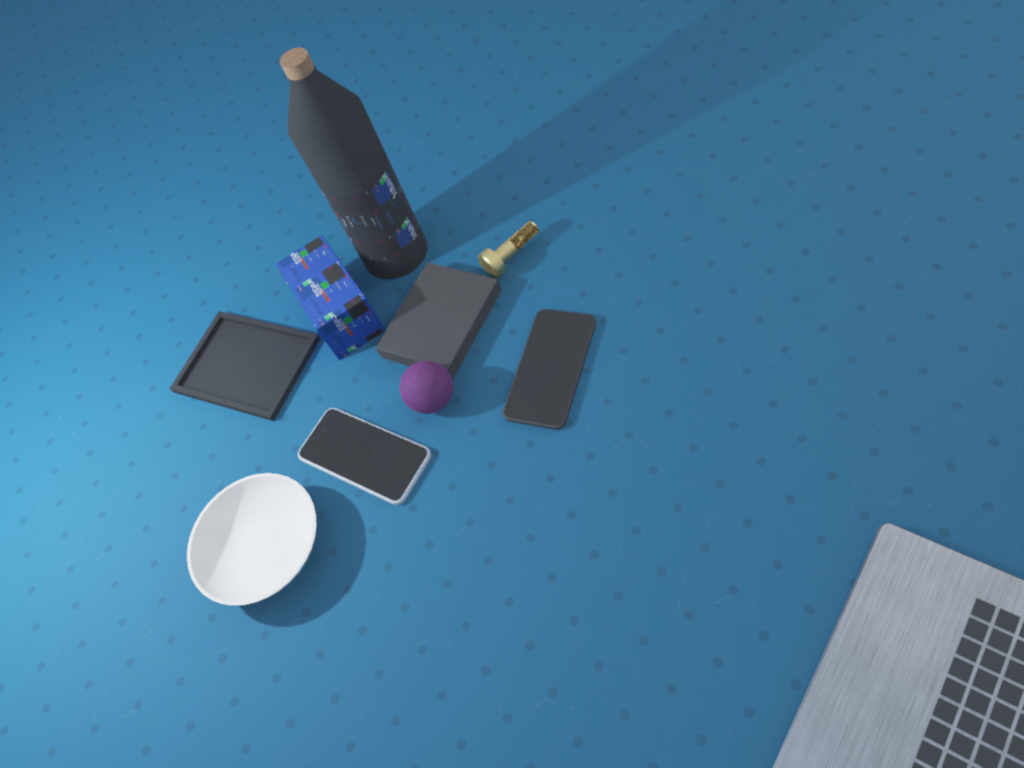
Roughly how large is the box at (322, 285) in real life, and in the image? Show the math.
Real size: about 14.7 cm
Endpoints: (300, 249), (361, 345)
Apparent size = sqrt((361 - 300)^2 + (345 - 249)^2) = 114 px
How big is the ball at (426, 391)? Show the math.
Real size: about 5.9 cm
Endpoints: (426, 360), (426, 413)
Apparent size = 413 - 360 = 53 px
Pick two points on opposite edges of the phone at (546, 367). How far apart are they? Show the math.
Real size: about 7.4 cm
Endpoints: (520, 359), (579, 377)
Apparent size = sqrt((579 - 520)^2 + (377 - 359)^2) = 62 px
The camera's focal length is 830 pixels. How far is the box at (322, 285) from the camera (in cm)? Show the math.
Depth = focal length * real size / apparent size = 830 * 14.7 / 114 = 107.0 cm
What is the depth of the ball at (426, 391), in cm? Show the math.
Depth = focal length * real size / apparent size = 830 * 5.9 / 53 = 92.4 cm
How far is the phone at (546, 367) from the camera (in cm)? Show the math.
Depth = focal length * real size / apparent size = 830 * 7.4 / 62 = 99.1 cm
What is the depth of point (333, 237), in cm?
113.9
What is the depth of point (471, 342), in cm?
99.0
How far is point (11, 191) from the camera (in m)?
1.360
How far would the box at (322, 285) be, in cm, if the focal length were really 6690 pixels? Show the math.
Depth = focal length * real size / apparent size = 6690 * 14.7 / 114 = 862.7 cm
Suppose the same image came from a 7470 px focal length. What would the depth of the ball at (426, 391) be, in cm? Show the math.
Depth = focal length * real size / apparent size = 7470 * 5.9 / 53 = 831.6 cm
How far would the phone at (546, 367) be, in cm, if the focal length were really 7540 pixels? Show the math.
Depth = focal length * real size / apparent size = 7540 * 7.4 / 62 = 899.9 cm
